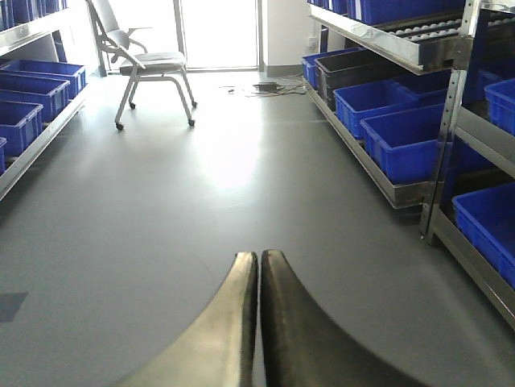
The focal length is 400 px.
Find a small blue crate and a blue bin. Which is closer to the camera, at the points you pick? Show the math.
Small blue crate: at (376, 98), depth: about 230.9 cm
Blue bin: at (22, 131), depth: about 195.5 cm
Comparison: 195.5 < 230.9
Answer: blue bin
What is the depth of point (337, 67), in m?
2.611
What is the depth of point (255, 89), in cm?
373.6
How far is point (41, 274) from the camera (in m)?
1.532
